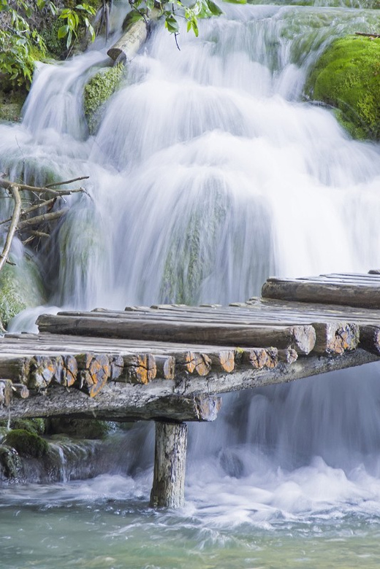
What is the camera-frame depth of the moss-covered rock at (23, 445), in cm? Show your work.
Edge pixels: (5, 436), (47, 452)
True span across the view ≈ 34.3 cm
Apparent span = √((47 - 5)² + (452 - 436)²) = 45 px
Focal length ≈ 1590 px
Depth = focal length × true span / apparent span = 1590 × 34.3 / 45 = 1211.9 cm
